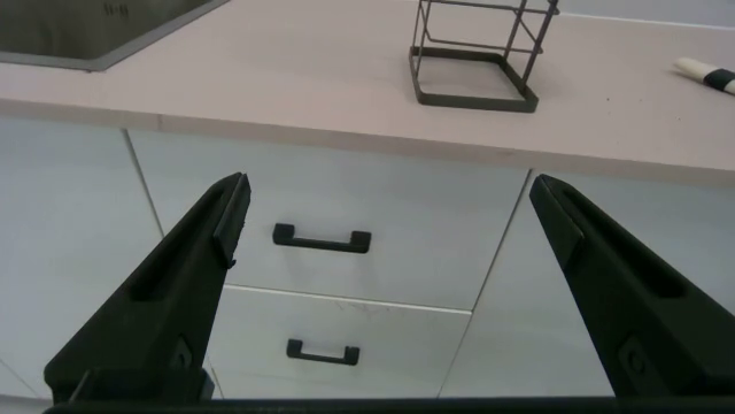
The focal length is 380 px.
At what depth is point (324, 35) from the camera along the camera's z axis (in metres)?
0.517

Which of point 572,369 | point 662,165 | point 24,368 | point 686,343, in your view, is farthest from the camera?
point 24,368

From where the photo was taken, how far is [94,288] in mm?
486

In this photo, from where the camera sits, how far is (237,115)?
0.309m

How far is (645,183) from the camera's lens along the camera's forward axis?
1.026 feet

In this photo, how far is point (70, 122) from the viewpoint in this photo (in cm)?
32.2

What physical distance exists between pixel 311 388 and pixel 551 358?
35.3cm

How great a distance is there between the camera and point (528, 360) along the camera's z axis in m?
0.496

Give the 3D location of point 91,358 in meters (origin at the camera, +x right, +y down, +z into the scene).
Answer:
(-0.048, 0.024, 0.066)

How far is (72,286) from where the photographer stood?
19.26 inches

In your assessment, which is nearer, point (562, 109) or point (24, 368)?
point (562, 109)

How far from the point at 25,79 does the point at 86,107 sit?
97 millimetres

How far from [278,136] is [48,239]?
1.104ft

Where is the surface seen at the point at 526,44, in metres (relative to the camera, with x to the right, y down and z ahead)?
(0.240, -0.260, 0.560)

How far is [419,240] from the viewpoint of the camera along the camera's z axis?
1.251ft

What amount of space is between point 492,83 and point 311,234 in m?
0.253

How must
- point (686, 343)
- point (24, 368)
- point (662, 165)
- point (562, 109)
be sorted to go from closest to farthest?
point (686, 343), point (662, 165), point (562, 109), point (24, 368)

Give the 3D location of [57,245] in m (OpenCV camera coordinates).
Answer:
(-0.361, 0.032, 0.442)

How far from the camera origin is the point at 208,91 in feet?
1.134

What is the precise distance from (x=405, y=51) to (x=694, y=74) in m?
0.363

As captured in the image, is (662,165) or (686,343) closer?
(686,343)

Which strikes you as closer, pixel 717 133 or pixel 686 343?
pixel 686 343

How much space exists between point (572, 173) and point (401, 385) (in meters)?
0.403
